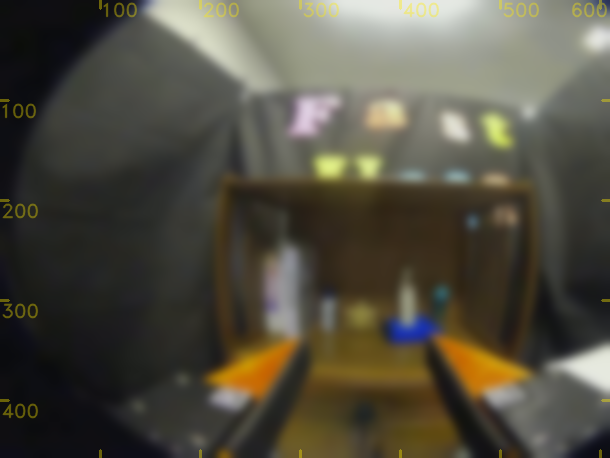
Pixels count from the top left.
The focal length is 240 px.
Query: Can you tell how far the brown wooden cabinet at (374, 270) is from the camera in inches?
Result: 26.0 inches
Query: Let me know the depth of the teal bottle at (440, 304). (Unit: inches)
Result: 19.8 inches
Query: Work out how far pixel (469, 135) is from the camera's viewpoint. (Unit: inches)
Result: 43.7 inches
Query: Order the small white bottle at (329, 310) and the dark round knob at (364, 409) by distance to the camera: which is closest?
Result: The dark round knob
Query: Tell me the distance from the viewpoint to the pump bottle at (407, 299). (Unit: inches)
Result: 21.3 inches
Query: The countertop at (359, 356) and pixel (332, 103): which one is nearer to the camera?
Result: The countertop at (359, 356)
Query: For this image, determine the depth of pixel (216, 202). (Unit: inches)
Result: 42.5 inches
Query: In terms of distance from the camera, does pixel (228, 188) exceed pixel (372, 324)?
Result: No
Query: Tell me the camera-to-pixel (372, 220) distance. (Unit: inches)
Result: 26.8 inches
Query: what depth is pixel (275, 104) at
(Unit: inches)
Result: 59.1 inches
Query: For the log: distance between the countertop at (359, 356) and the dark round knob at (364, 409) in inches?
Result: 4.8 inches
